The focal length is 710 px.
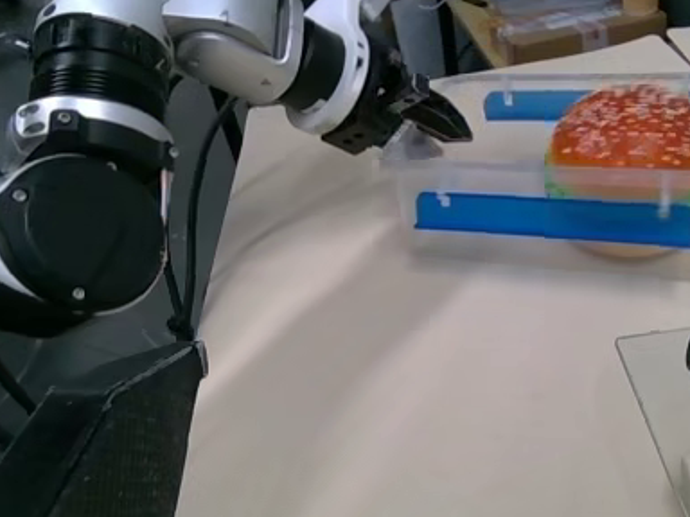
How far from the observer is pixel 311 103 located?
385mm

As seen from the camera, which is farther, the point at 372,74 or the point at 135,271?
the point at 372,74

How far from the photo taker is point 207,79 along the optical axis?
0.367m

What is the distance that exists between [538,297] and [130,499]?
1.016ft

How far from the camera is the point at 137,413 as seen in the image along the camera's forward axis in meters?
0.079

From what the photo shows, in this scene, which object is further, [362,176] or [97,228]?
[362,176]

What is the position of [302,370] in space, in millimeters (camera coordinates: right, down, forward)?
(-20, 55, 348)

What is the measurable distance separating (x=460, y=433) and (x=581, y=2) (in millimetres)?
1007

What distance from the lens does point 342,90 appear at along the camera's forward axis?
0.380m

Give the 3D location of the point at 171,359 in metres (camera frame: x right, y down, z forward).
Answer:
(-0.021, 0.013, 0.090)

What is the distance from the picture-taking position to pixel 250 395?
0.341 m

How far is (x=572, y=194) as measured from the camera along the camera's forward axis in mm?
341

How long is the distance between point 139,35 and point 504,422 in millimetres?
230

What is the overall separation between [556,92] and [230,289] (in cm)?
23.7

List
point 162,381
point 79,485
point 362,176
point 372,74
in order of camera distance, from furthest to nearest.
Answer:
1. point 362,176
2. point 372,74
3. point 162,381
4. point 79,485

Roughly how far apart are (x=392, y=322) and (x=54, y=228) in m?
0.166

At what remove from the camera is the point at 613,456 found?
10.43 inches

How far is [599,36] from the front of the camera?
1042 mm

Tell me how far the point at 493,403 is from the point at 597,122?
0.160 m

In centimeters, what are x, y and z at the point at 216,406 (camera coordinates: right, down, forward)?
(-6.0, 7.0, 33.8)

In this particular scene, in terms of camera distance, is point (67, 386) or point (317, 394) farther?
point (317, 394)

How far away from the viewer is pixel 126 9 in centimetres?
32.3

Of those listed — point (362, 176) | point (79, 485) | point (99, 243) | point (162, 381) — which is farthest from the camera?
point (362, 176)
